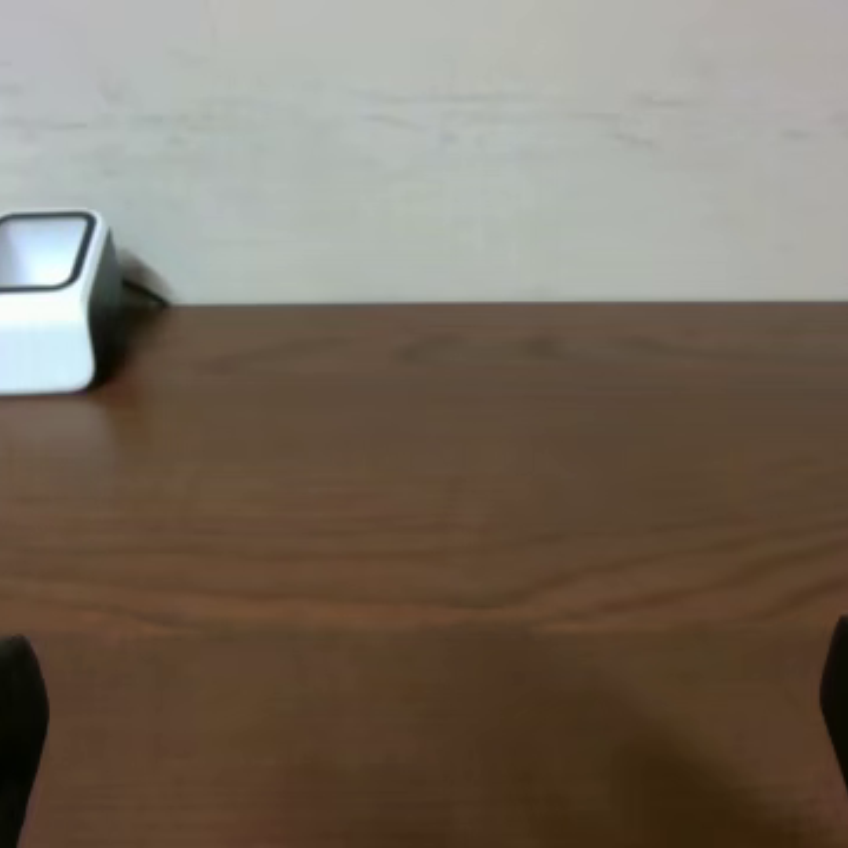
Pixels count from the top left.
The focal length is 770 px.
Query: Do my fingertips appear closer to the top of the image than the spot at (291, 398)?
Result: no
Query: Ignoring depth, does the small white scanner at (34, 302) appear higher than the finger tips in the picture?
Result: yes
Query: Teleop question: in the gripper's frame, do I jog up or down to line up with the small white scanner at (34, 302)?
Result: down
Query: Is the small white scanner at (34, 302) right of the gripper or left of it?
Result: left
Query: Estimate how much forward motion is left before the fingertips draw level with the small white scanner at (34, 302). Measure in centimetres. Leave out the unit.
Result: 37.5
